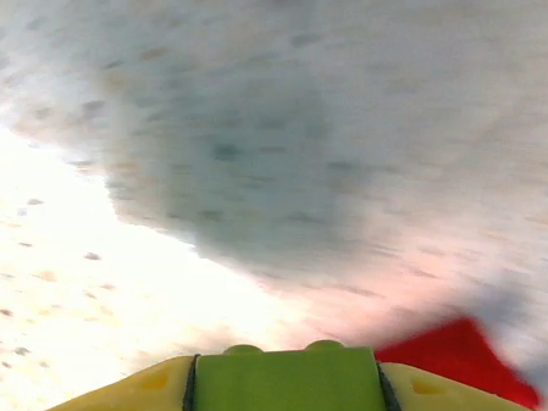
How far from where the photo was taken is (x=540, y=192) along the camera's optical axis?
124 millimetres

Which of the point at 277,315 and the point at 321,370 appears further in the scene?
the point at 277,315

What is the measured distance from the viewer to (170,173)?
104mm

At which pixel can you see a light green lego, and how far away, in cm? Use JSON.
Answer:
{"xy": [288, 404], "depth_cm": 7.7}

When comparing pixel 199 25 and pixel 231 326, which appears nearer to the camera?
pixel 199 25

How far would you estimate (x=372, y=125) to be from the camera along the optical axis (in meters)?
0.106

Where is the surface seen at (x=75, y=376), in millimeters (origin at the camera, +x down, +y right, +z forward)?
(47, -54, 129)

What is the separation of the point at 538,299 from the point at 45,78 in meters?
0.148

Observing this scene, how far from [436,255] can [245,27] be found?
0.079m

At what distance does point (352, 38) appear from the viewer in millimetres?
96

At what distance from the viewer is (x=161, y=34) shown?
0.090 meters

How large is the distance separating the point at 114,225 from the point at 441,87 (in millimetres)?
79

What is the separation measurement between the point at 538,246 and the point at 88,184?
0.397 feet

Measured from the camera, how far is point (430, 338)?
0.462 feet

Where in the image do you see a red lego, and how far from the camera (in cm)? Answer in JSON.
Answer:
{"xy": [457, 359], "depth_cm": 13.3}

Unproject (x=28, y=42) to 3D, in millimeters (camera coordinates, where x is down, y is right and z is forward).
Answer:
(-30, -44, 87)

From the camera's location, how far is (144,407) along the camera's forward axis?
0.071 meters

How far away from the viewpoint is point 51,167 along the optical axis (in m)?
0.099

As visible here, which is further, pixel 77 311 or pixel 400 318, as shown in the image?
pixel 400 318
